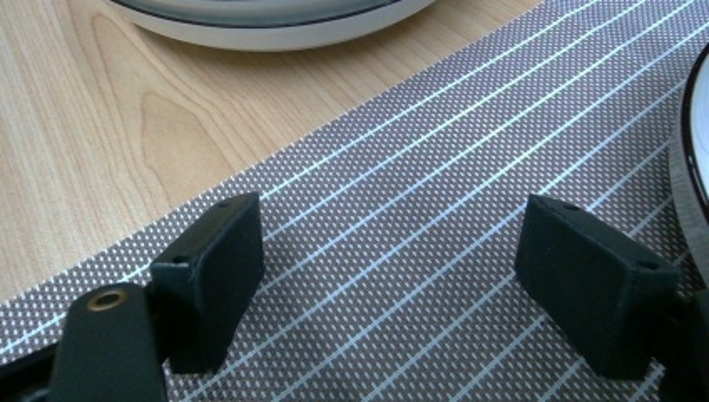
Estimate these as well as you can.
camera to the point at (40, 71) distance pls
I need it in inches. Approximately 5.6 in
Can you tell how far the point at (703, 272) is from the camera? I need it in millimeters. Approximately 83 mm
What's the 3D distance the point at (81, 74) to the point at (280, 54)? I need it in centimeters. Approximately 7.8 cm
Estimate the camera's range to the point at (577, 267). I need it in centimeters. Approximately 7.2 cm
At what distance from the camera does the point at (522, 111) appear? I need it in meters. Approximately 0.131 m
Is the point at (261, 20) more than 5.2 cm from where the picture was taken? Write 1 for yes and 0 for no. 1
